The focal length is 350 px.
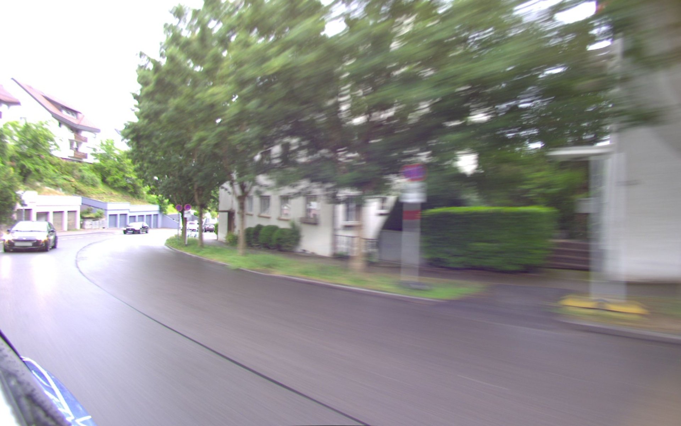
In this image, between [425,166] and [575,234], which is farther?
[575,234]

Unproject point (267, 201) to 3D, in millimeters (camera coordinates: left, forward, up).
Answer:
(4455, 23299, 687)

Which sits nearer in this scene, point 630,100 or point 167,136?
point 630,100

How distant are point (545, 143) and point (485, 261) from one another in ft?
13.6

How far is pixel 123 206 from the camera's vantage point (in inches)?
2259

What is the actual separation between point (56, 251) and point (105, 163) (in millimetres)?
50691

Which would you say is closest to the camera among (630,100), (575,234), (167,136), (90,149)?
(630,100)

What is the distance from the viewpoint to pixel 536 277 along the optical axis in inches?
365

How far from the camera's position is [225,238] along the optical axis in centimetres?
2890

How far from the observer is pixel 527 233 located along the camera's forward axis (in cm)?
976

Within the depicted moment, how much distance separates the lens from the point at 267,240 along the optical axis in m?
20.4

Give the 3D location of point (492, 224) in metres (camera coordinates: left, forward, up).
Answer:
(-4.51, 10.19, -0.37)

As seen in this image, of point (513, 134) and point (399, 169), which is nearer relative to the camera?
point (513, 134)

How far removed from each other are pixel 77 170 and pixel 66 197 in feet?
44.1

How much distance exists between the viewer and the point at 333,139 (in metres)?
11.2

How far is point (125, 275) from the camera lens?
33.6 feet

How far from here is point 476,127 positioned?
23.7ft

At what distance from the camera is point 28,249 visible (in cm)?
1724

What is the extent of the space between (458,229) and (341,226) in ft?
19.6

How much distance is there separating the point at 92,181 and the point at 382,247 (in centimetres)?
5847

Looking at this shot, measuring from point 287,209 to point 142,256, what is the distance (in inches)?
316

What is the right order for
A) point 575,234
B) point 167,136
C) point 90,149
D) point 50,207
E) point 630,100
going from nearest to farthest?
point 630,100 → point 575,234 → point 167,136 → point 50,207 → point 90,149

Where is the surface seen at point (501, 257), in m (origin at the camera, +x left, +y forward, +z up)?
(-4.63, 9.86, -1.24)
